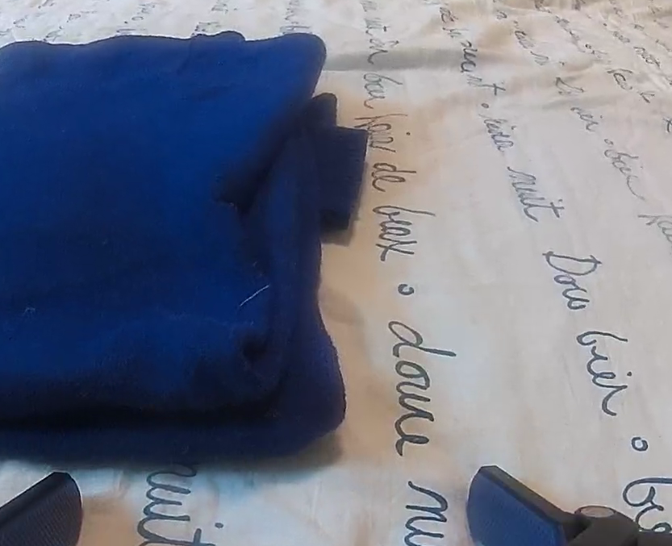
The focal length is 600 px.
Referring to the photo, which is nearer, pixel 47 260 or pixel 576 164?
pixel 47 260

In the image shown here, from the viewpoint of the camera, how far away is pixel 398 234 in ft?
0.796

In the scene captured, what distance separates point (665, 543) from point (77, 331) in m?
0.153

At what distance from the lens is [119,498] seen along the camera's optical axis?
5.68 inches

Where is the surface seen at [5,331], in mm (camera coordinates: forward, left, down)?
(160, 98, 16)

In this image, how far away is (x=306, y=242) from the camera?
20.4cm

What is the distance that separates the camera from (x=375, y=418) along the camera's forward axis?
0.562ft

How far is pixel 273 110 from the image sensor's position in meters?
0.242

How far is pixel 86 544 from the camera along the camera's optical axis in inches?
5.20

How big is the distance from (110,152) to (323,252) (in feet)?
0.302

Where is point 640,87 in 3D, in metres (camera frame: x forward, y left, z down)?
(0.421, -0.244, -0.152)

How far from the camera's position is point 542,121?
0.343 meters

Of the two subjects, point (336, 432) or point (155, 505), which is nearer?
point (155, 505)

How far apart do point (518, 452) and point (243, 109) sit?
173 millimetres

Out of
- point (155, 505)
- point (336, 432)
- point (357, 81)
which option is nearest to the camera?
point (155, 505)

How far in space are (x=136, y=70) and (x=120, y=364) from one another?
21.2 cm

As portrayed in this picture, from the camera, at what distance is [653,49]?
1.740 ft

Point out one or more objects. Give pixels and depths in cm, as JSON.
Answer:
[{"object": "bedspread", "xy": [607, 200], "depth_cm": 27.9}]
